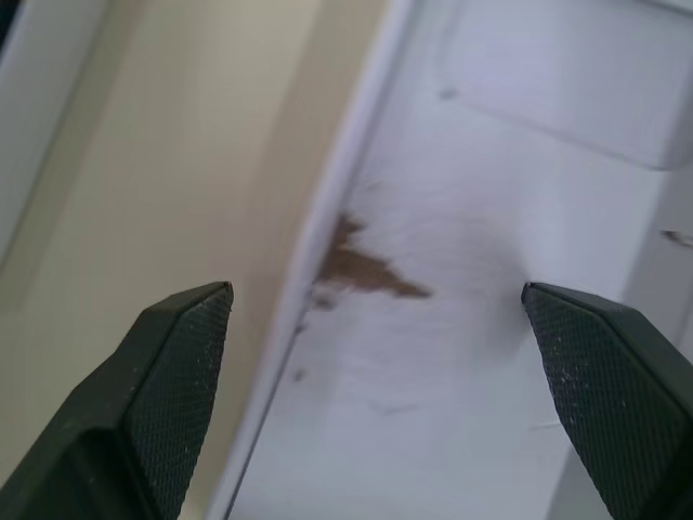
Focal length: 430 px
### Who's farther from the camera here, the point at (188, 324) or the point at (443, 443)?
The point at (443, 443)

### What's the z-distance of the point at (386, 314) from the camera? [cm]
Approx. 10.3 cm

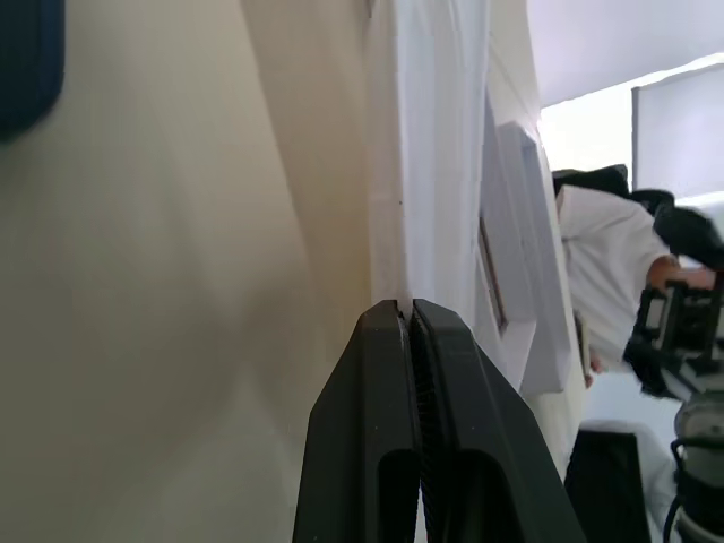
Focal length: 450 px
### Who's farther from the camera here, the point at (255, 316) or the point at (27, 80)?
The point at (255, 316)

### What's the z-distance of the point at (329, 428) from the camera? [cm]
Approx. 6.4 cm

